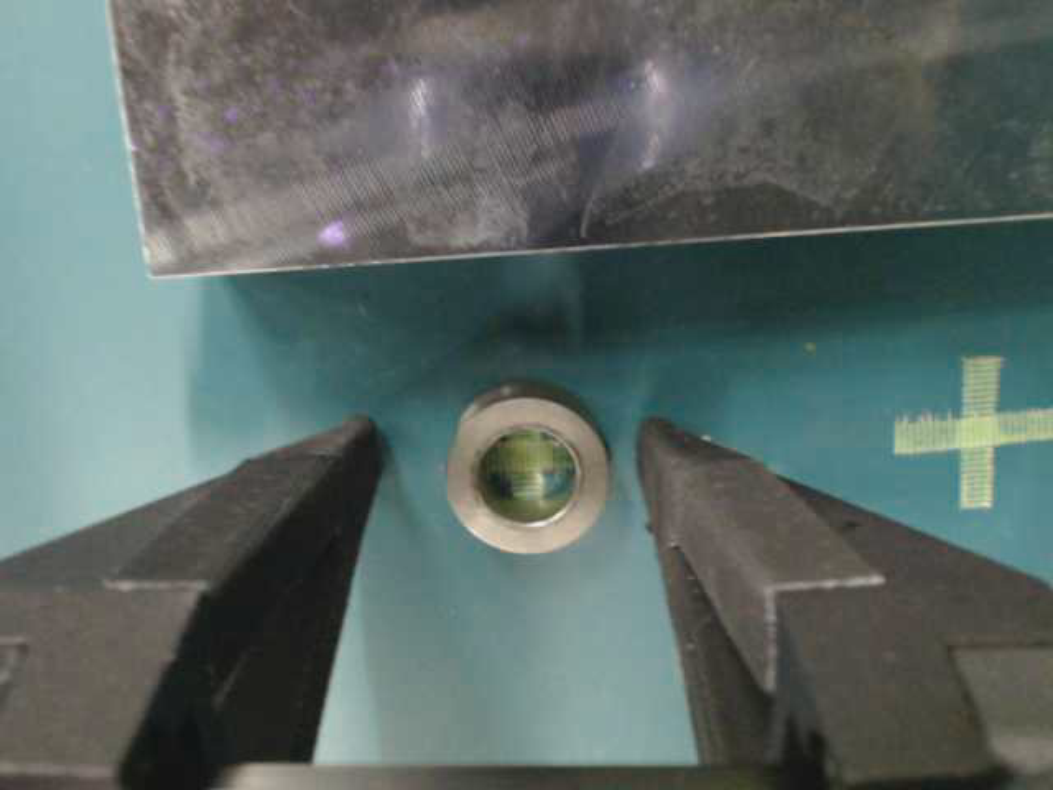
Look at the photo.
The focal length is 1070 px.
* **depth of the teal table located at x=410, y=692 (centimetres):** 18.3
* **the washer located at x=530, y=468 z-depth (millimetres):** 172
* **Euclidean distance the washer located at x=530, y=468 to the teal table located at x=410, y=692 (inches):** 1.8
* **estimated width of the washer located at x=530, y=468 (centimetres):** 2.4
